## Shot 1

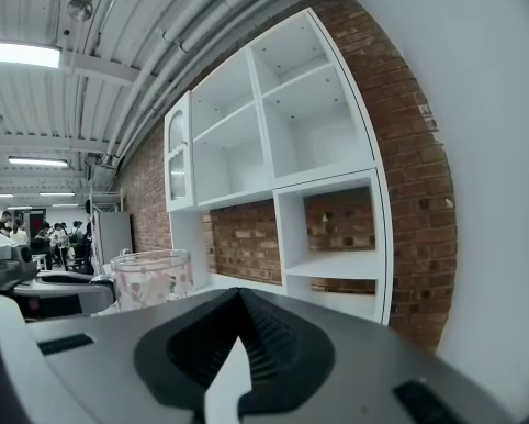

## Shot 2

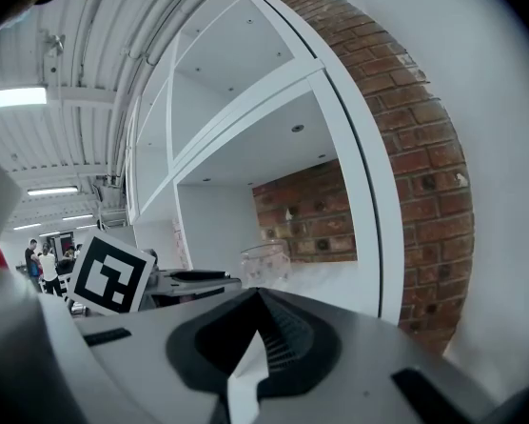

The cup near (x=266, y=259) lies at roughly 0.21 meters from the camera.
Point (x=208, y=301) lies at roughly 0.07 meters from the camera.
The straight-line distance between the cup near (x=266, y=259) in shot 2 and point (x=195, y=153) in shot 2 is 0.19 meters.
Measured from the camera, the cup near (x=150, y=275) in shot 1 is 0.12 meters away.
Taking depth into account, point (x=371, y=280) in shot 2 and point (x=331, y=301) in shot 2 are 0.12 meters apart.
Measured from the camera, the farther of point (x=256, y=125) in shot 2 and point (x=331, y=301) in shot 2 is point (x=331, y=301) in shot 2.
